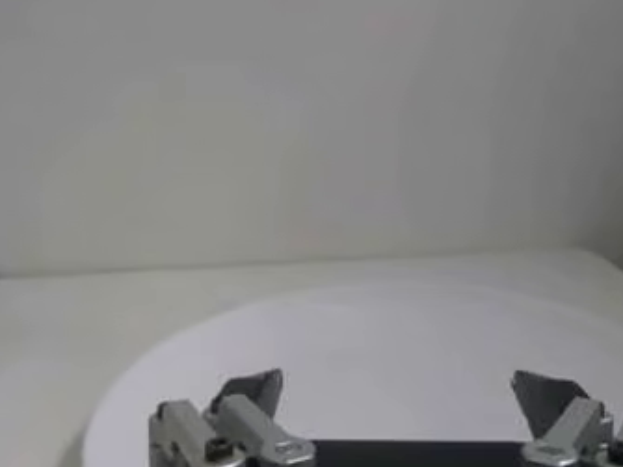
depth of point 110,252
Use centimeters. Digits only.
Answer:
64.1
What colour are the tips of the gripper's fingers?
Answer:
The fingertips are dark grey.
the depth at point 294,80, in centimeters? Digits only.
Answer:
59.4
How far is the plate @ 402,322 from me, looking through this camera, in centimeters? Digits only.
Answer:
44.4
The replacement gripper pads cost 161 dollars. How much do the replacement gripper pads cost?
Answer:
The replacement gripper pads cost 161 dollars.
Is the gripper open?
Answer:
Yes, it's open.
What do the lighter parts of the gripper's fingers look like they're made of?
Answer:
They look like they're made of metal.
